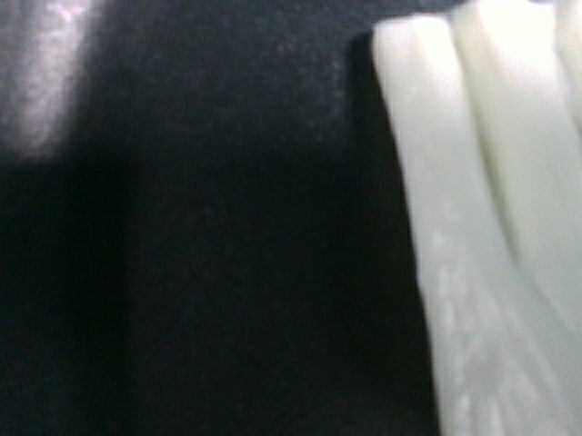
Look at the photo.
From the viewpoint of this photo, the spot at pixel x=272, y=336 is 0.067m away.
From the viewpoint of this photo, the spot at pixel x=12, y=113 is 0.062m away.
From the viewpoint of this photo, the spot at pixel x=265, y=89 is 0.067m away.
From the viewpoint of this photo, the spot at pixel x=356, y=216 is 0.067m away.
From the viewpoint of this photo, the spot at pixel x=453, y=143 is 0.056m away.
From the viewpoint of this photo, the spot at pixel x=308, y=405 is 0.067m away.
